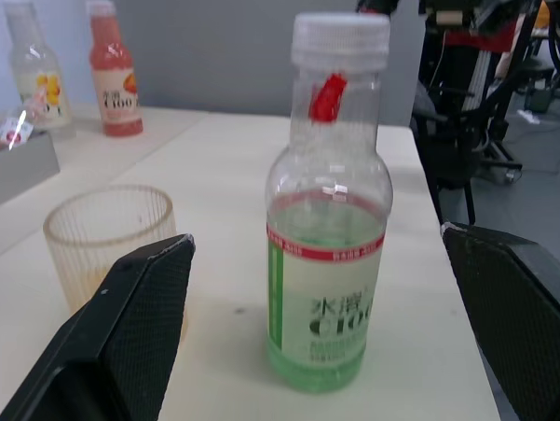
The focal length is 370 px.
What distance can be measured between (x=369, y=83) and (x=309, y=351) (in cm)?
13.9

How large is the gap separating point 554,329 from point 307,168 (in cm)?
12.0

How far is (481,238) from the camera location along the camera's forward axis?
0.270 feet

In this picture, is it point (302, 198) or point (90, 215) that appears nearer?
point (302, 198)

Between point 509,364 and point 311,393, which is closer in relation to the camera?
point 509,364

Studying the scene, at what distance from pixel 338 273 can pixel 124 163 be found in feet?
1.37

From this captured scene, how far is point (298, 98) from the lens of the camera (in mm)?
157

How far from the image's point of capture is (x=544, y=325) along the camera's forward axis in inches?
2.45

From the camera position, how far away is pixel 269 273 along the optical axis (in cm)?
19.5

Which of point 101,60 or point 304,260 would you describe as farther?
point 101,60

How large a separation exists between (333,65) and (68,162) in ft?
1.56

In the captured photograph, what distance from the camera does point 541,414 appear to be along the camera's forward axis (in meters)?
0.06

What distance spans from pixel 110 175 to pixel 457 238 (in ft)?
1.52

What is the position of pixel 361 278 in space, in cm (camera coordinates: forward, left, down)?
(17.9, -4.0, 3.3)

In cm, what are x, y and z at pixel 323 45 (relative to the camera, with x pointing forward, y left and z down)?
(14.0, -1.7, -6.3)

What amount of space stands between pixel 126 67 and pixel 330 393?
0.56 metres

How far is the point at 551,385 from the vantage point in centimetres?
6.1

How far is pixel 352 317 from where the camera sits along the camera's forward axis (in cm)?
18.8

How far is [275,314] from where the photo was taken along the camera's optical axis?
0.20 meters

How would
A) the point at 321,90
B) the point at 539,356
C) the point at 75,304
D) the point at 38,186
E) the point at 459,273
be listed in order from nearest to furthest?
1. the point at 539,356
2. the point at 459,273
3. the point at 321,90
4. the point at 75,304
5. the point at 38,186

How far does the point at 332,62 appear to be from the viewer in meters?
0.14

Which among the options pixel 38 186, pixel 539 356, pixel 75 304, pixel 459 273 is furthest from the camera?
pixel 38 186

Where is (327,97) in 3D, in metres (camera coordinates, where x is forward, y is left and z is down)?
(0.149, -0.019, -0.046)
